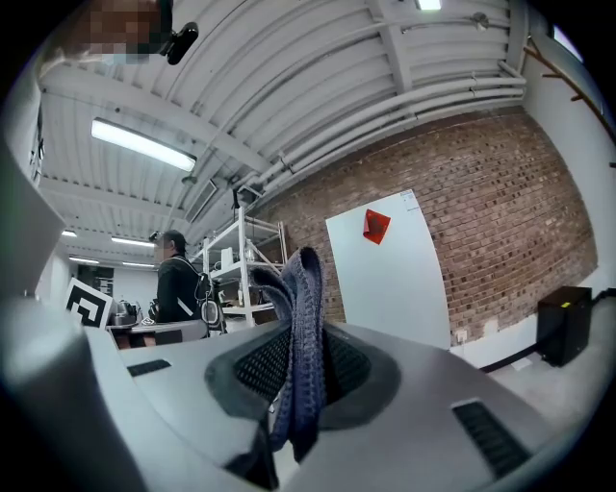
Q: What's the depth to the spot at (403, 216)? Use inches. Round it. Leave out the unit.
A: 26
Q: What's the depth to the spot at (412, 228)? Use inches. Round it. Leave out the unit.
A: 25
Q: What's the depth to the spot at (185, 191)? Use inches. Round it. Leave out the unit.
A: 76
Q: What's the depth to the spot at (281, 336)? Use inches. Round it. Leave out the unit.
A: 3
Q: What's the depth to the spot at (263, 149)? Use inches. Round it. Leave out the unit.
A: 65
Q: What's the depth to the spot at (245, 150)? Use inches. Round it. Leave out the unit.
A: 60
